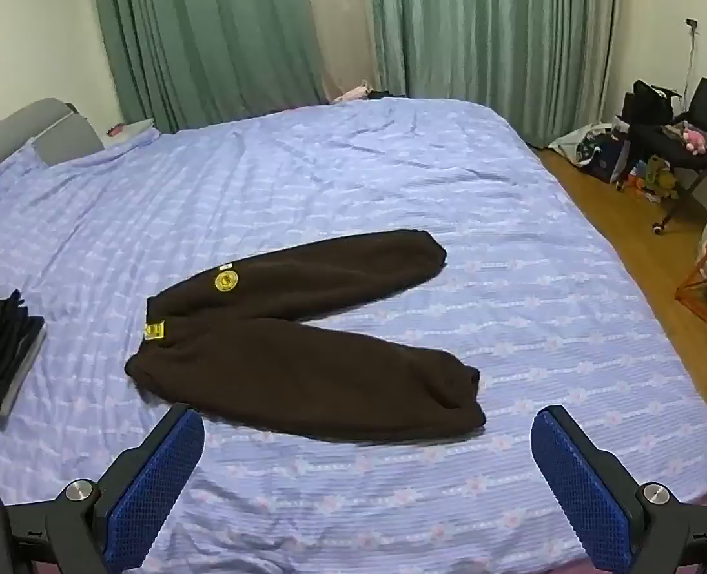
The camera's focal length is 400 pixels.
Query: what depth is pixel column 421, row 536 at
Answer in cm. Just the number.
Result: 37.0
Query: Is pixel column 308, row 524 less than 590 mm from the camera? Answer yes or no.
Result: Yes.
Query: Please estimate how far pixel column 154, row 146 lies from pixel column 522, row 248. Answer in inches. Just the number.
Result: 58.3
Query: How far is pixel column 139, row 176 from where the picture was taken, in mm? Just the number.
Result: 1213
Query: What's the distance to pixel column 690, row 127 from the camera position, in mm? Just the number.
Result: 1419
